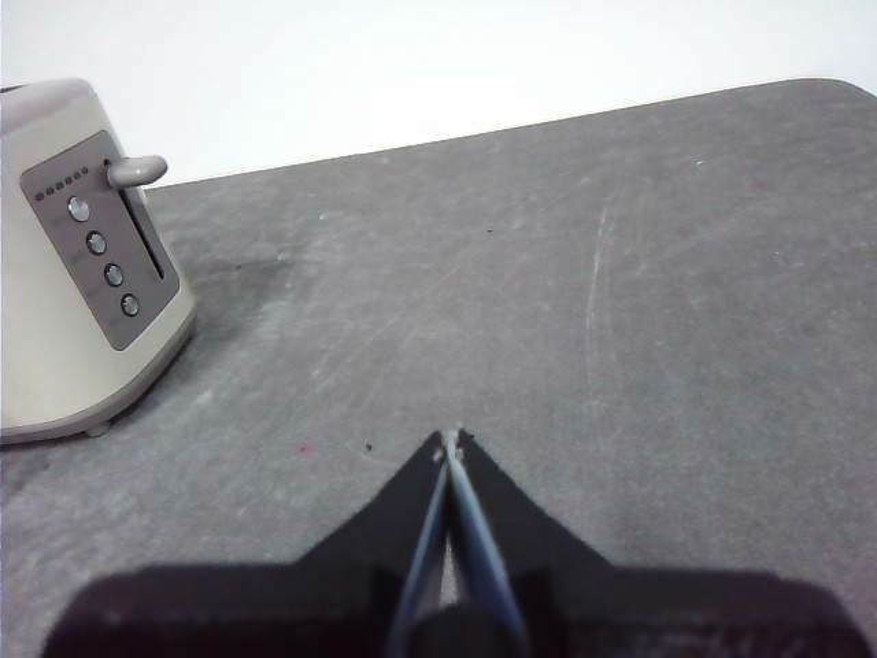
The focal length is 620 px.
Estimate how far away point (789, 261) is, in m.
0.39
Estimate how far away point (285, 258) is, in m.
0.54
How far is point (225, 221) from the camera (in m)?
0.65
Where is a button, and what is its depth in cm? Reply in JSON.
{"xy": [77, 206], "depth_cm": 33.8}
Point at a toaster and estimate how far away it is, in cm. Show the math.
Location: (99, 302)
Edges: (97, 98), (97, 433)
Apparent size = 433 - 98 = 335 px
True size ~ 19.9 cm
Depth = focal length * true size / apparent size = 620 * 19.9 / 335 = 36.8 cm
